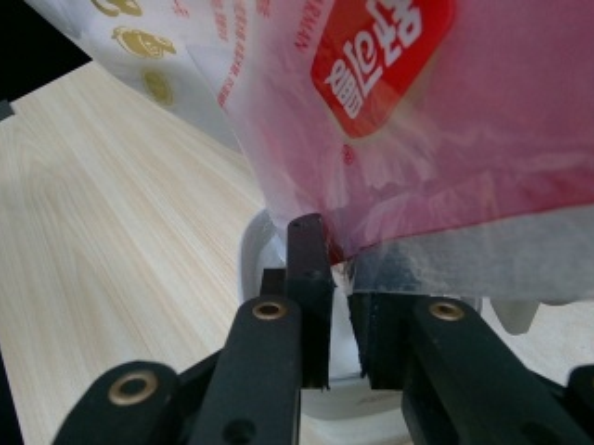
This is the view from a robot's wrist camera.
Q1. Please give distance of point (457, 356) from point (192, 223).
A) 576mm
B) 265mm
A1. B) 265mm

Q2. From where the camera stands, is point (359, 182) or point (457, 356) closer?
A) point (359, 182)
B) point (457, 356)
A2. B) point (457, 356)

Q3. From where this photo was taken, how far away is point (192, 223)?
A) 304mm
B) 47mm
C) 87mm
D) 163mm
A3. A) 304mm

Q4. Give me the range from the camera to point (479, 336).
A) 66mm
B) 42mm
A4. A) 66mm

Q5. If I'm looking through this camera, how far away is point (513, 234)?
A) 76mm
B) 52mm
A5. B) 52mm

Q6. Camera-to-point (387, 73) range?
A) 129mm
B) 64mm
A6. B) 64mm

